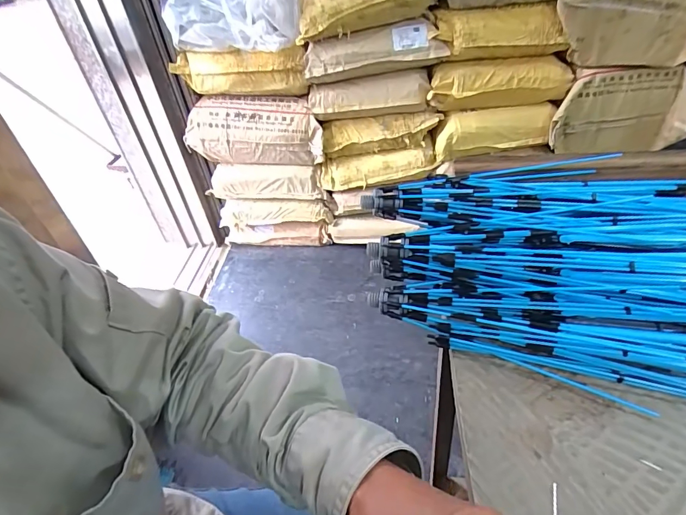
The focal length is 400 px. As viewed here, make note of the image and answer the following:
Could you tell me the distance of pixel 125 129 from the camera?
135.8 cm

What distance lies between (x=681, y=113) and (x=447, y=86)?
0.711 m

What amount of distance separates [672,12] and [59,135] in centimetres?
227.0

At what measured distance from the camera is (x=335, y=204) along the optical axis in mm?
1492

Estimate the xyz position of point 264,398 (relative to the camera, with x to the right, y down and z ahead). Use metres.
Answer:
(-0.051, 0.092, 0.273)

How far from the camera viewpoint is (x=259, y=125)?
4.346ft

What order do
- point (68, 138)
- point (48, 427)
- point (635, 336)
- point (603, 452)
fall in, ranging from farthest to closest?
1. point (68, 138)
2. point (635, 336)
3. point (603, 452)
4. point (48, 427)

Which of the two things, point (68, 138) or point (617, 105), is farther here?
point (68, 138)

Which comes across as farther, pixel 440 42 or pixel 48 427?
pixel 440 42

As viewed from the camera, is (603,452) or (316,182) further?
(316,182)

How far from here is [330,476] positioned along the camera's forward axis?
22.9cm

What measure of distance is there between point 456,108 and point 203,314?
1172 millimetres

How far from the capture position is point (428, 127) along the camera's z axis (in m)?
1.308

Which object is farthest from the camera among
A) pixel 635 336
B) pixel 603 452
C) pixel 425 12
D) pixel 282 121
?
pixel 282 121

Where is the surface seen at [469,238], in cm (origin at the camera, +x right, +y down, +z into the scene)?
(11.0, -1.7, 34.5)

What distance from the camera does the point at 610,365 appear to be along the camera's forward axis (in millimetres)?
315

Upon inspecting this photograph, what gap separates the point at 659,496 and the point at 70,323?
0.371 meters

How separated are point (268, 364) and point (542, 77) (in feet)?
4.112

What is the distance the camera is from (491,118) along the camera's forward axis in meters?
1.274

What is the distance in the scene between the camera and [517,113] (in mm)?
1251

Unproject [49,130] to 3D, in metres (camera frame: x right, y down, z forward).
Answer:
(-1.260, -0.547, 1.768)

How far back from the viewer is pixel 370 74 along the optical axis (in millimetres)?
1220

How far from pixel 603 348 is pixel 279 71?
1.156m
